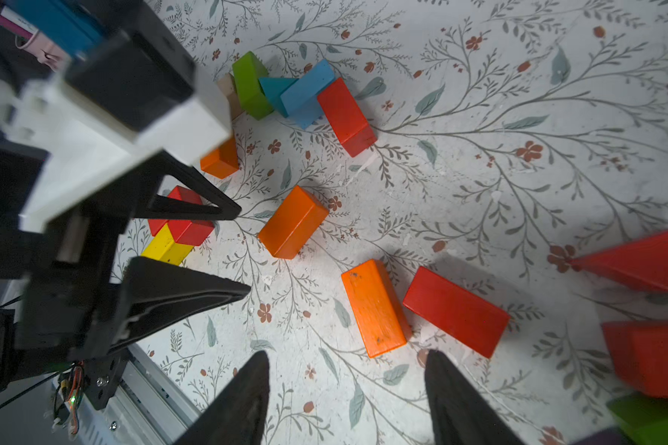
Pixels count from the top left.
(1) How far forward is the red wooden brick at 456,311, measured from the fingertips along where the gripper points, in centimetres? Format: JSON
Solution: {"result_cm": 6.1}
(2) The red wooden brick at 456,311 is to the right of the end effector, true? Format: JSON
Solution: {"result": true}
